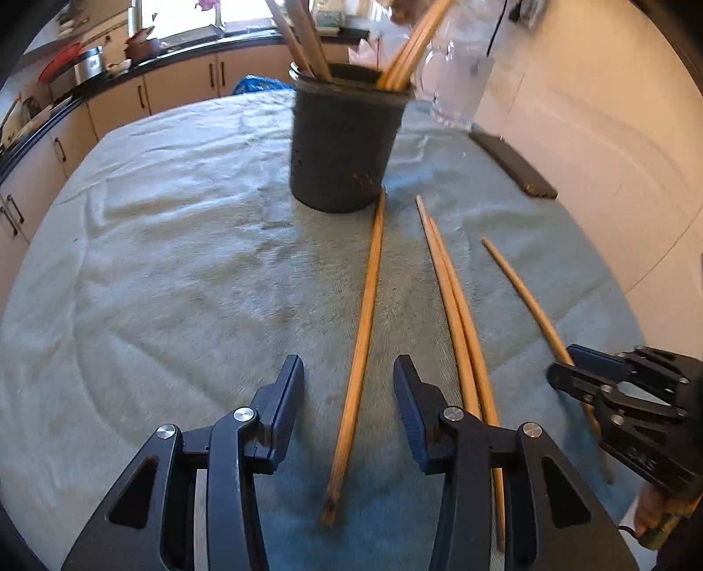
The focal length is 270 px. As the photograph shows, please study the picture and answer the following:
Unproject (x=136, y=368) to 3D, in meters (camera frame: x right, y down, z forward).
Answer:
(-0.119, 0.043, 0.113)

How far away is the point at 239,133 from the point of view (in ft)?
0.855

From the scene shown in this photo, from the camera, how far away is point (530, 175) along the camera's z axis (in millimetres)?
301

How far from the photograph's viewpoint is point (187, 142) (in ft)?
0.806

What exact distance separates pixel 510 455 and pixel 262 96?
1.672ft

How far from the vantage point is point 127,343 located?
11.8 cm

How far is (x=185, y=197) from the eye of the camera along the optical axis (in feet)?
0.622

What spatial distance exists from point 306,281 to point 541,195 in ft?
1.114

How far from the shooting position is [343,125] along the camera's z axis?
0.137 metres

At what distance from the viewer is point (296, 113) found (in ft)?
0.469

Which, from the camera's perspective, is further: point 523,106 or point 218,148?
point 523,106

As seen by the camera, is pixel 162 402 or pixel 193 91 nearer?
pixel 162 402

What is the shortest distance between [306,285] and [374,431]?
0.091 m

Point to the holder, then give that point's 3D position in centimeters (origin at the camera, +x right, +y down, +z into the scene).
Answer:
[345, 140], at (-0.3, -9.3, 14.7)

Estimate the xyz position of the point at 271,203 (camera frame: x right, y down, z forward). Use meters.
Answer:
(-0.060, -0.069, 0.195)

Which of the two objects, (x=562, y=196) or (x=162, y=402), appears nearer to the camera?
(x=162, y=402)

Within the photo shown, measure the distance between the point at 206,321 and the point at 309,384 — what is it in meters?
0.068

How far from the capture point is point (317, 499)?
0.097 metres
